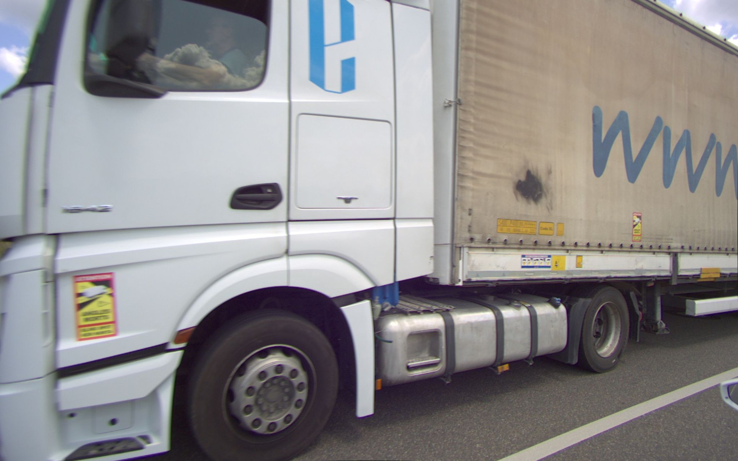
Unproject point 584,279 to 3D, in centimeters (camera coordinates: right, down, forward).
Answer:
(220, 46, 391)

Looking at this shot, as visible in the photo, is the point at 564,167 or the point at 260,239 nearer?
the point at 260,239

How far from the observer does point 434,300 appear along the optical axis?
2919mm

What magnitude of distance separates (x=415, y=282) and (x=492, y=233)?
0.89 m

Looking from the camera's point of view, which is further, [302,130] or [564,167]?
[564,167]

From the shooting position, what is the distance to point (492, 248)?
3222 millimetres

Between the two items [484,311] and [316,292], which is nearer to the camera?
[316,292]

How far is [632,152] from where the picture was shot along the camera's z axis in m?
4.29

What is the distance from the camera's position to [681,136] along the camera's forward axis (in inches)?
188

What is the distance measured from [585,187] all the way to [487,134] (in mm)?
1458

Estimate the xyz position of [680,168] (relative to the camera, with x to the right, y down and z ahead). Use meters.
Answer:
(3.90, -0.79, 4.78)

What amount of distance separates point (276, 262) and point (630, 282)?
4.00 metres

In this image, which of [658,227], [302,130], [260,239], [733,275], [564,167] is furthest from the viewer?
[733,275]

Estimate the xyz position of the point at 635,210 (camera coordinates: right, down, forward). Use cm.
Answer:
(300, -25, 431)

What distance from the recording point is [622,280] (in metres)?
4.20

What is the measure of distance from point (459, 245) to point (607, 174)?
2.22m

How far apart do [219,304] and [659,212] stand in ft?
16.3

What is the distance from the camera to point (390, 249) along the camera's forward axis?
2740mm

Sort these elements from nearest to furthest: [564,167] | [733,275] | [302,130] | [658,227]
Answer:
1. [302,130]
2. [564,167]
3. [658,227]
4. [733,275]

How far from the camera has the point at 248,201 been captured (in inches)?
90.6

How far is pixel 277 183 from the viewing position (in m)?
2.34

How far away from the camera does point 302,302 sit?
2.40m

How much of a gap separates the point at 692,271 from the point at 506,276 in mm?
3235
